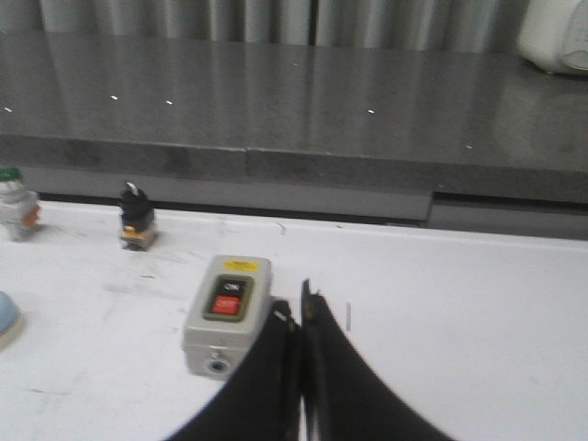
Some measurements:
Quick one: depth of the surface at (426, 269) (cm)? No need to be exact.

49 cm, roughly.

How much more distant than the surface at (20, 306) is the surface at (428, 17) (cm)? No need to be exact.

Roughly 58 cm.

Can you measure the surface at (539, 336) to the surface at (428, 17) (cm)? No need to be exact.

Close to 80 cm.

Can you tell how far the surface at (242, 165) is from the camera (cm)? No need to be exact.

It's roughly 53 cm from the lens.

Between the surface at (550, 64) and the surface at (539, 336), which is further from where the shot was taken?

Farther: the surface at (550, 64)

